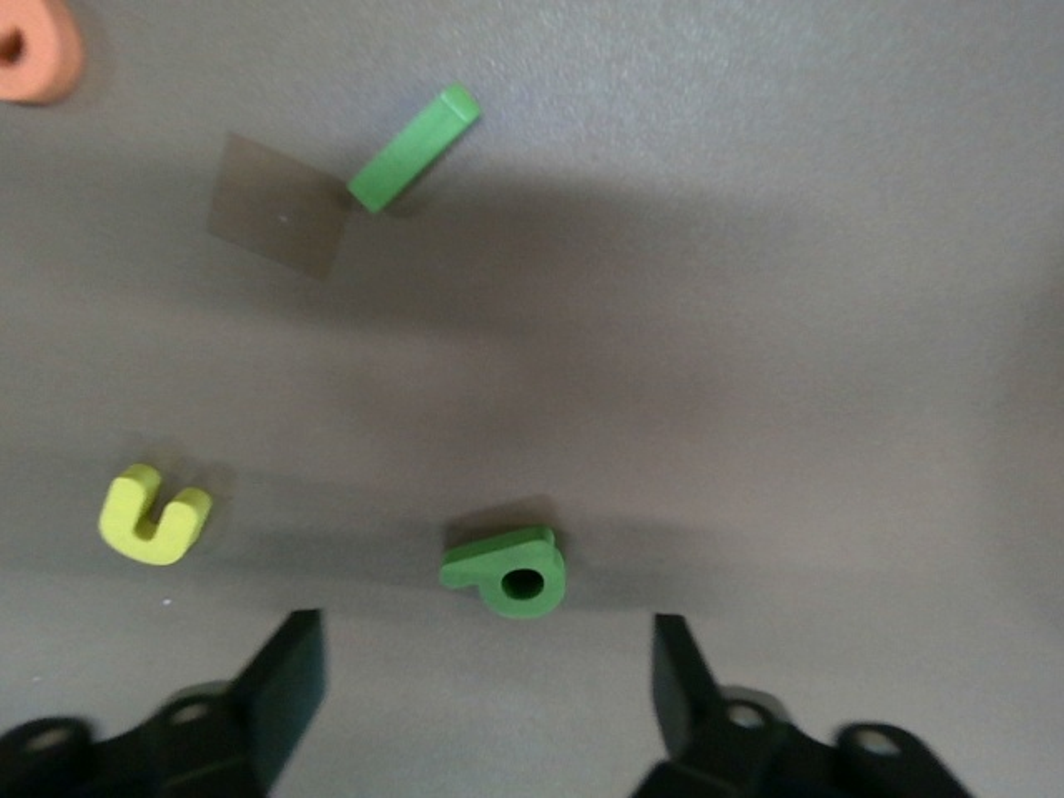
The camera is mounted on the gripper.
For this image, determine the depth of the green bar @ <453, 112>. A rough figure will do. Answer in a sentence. The green bar @ <453, 112> sits about 132 mm away.
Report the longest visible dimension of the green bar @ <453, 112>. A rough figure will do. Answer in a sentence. It comes to about 33 mm.
